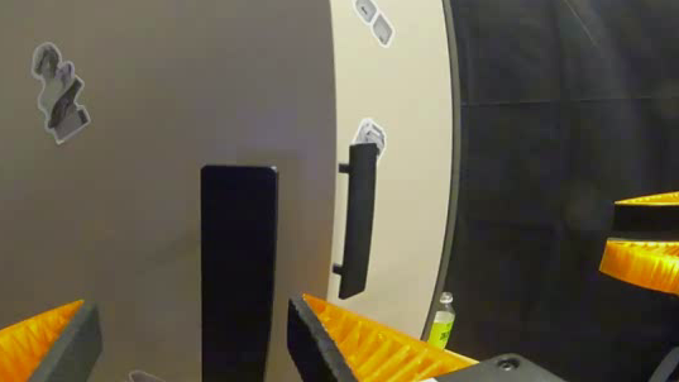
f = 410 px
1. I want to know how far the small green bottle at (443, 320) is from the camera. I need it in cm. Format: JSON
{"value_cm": 82.7}
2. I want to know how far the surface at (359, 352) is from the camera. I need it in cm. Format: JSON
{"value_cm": 12.0}
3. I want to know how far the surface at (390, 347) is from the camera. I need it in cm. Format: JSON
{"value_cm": 12.2}
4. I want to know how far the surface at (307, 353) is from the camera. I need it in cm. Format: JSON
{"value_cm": 13.1}
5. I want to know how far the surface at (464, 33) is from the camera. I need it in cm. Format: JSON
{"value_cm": 118.5}
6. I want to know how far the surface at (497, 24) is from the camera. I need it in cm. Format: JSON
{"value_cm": 111.5}
